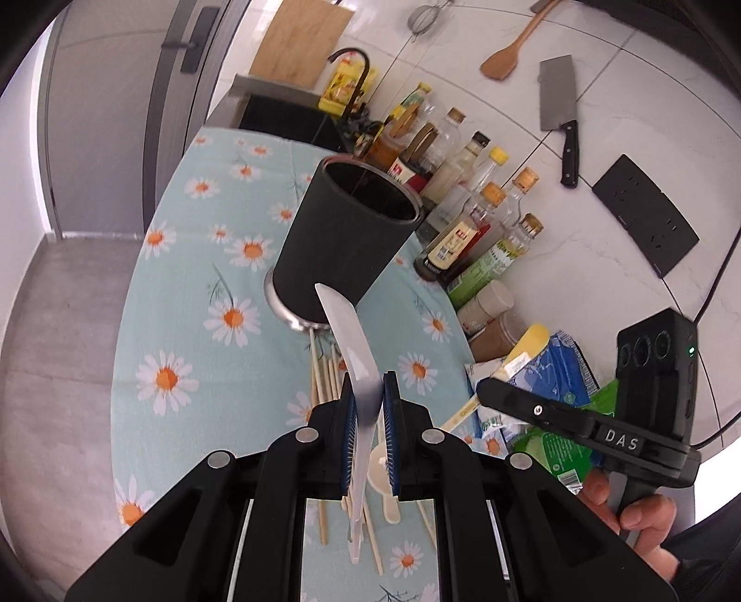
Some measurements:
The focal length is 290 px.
grip width for the tall black cup ... 9.6 centimetres.
est. length of the tall black cup ... 19.4 centimetres.
